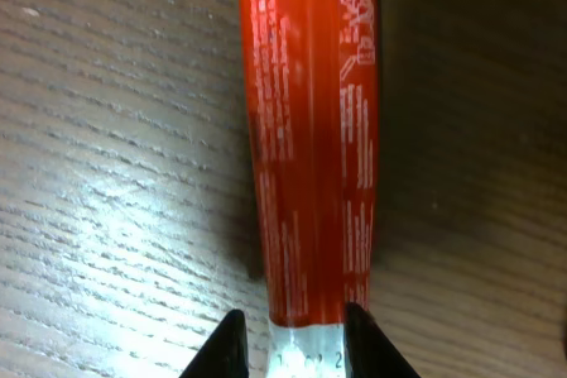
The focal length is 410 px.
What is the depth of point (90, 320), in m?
0.11
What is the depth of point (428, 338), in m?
0.12
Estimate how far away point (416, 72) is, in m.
0.10
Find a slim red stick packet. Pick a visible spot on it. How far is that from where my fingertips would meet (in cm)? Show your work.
Where the fingertips would meet: at (284, 343), depth ≈ 9.5 cm
Slim red stick packet: at (312, 144), depth ≈ 9.0 cm
Forward = object depth - fingertip depth = 9.0 - 9.5 = -0.5 cm
Right of the fingertips ≈ 0.6 cm
Down from the fingertips ≈ -4.5 cm
Straight-line distance = √(forward² + right² + down²) = √((-0.5)² + 0.6² + (-4.5)²) = 4.6 cm
